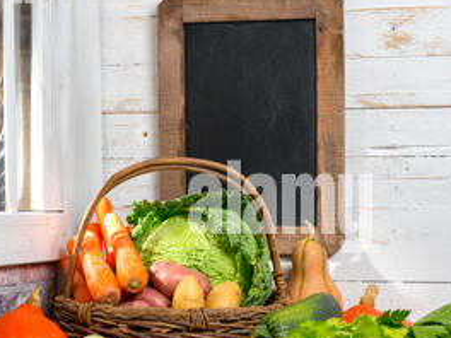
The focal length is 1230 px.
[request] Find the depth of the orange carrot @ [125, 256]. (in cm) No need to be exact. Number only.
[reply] 177
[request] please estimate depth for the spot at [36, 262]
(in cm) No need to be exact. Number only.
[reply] 181
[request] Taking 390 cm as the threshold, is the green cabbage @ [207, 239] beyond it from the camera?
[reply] Nope.
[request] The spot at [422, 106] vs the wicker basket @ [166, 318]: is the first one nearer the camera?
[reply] Nope.
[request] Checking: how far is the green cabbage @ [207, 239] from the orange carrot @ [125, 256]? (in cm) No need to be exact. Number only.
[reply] 13
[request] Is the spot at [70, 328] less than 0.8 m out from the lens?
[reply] Nope.
